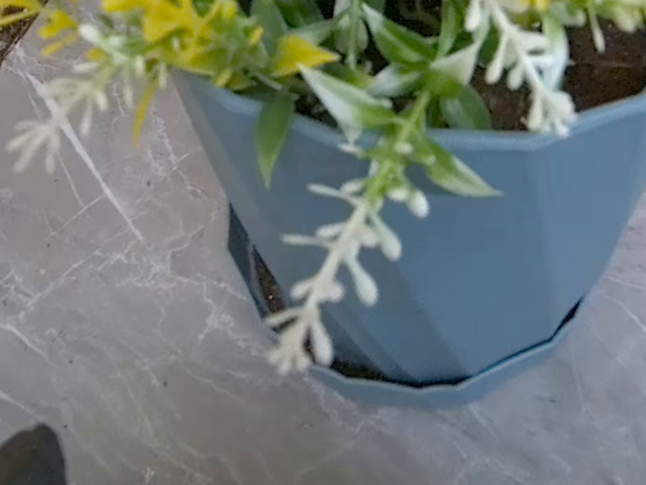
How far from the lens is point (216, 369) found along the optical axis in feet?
0.742

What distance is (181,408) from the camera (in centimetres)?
22.0

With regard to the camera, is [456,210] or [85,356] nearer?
[456,210]

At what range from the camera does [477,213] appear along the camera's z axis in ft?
0.365

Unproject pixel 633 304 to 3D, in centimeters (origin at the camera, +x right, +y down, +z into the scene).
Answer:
(10.4, 1.8, 21.8)

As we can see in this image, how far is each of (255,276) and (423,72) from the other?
5.77 inches

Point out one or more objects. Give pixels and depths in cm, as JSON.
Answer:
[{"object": "plant pot", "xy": [456, 235], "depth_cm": 11.9}]

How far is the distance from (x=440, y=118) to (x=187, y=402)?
0.498 feet

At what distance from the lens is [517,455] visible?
0.199 meters

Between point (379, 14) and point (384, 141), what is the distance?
0.019 metres

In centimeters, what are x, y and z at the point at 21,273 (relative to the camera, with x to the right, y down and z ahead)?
(-11.5, 0.9, 26.0)

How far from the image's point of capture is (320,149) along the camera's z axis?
0.339 feet

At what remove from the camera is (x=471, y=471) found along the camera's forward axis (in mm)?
198

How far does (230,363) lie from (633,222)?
151 millimetres

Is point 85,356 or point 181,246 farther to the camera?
point 181,246

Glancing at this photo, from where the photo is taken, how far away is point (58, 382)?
0.231 metres

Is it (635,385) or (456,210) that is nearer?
(456,210)

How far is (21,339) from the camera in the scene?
24.3 centimetres
